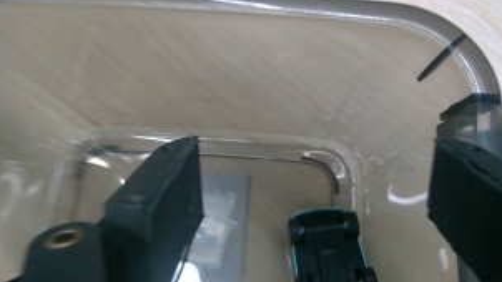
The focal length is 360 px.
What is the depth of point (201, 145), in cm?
24.7
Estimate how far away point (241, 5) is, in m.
0.13
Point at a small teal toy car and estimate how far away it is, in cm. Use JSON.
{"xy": [331, 264], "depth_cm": 18.8}
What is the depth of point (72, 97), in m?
0.25
